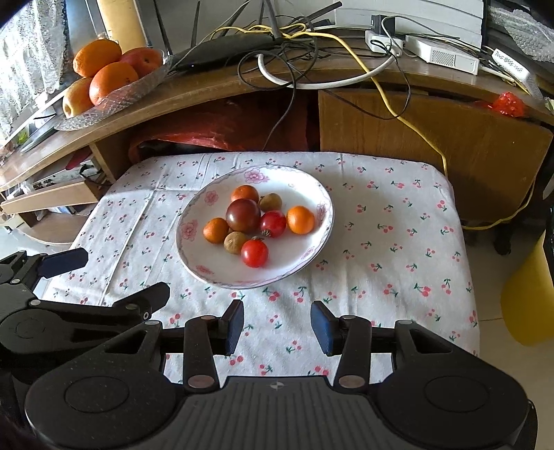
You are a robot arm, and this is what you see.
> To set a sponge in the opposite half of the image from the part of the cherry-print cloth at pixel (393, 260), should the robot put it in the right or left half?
Left
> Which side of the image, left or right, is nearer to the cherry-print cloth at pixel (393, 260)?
Right
